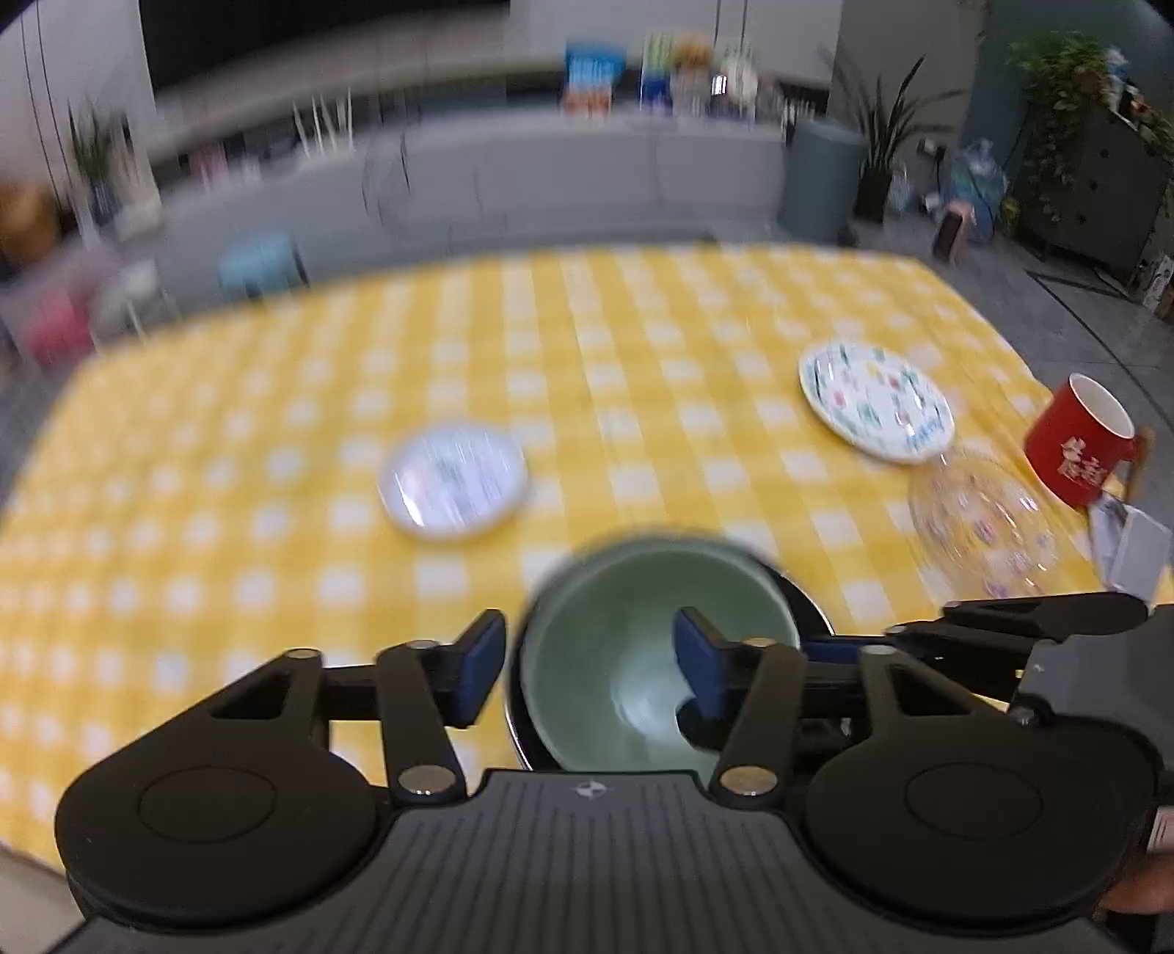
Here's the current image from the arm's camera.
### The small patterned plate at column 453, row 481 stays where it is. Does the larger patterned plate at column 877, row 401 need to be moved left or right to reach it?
Left

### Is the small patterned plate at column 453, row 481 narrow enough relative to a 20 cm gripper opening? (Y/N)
Y

